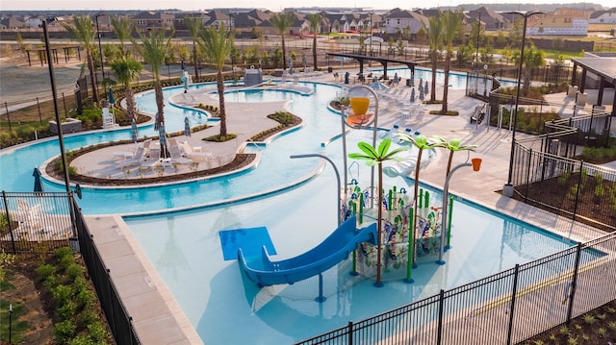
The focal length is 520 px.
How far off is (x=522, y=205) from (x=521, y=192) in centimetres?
114

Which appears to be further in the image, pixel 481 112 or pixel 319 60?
pixel 319 60

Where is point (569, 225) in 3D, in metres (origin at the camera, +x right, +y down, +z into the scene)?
(8.86, 1.79, 17.70)

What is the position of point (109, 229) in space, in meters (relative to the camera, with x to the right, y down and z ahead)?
(-6.68, 1.91, 17.55)

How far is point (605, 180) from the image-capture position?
21.0 meters

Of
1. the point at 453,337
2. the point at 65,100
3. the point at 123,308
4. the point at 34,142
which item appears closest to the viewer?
the point at 123,308

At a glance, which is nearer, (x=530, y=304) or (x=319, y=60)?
(x=530, y=304)

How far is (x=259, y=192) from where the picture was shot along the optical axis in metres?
21.6

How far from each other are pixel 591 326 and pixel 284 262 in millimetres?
7741

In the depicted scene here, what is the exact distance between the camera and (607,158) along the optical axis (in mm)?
24469

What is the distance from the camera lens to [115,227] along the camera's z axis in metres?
17.7

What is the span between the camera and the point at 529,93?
130ft

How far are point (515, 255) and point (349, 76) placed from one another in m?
38.2

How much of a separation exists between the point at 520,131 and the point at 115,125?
24.7 m

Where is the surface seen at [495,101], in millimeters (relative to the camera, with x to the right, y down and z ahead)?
(11516, -4382, 32125)

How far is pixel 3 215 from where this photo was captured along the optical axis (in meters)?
17.4

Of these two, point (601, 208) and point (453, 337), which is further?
point (601, 208)

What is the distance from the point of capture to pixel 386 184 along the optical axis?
888 inches

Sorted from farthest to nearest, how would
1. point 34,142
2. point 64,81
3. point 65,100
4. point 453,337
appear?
point 64,81
point 65,100
point 34,142
point 453,337

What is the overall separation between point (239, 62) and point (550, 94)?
35.8 m

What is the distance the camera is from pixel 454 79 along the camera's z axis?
5381cm

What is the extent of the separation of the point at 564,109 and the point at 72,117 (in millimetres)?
31920

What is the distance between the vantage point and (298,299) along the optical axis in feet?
45.6
